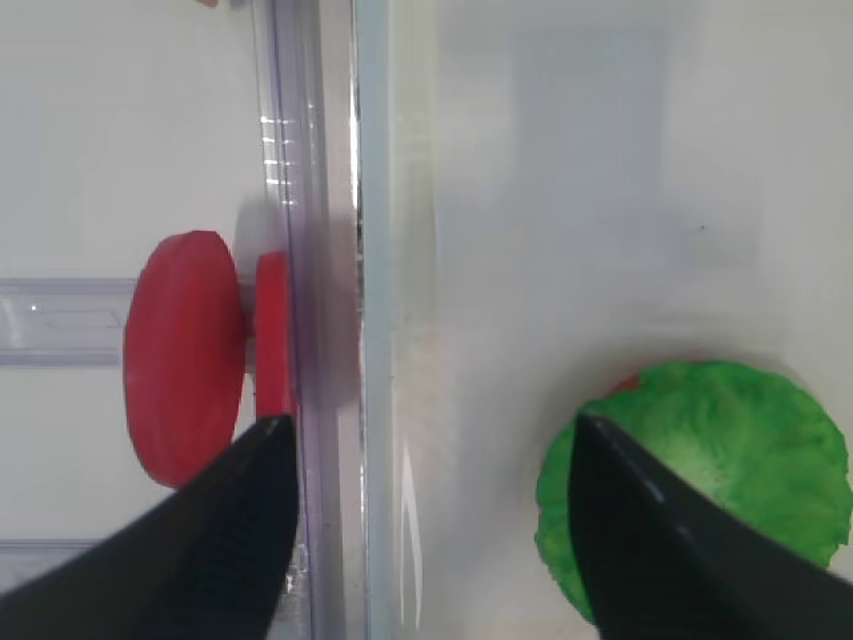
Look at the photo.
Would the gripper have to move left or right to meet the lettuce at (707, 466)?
Right
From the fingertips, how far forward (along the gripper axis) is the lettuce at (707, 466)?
3.9 inches
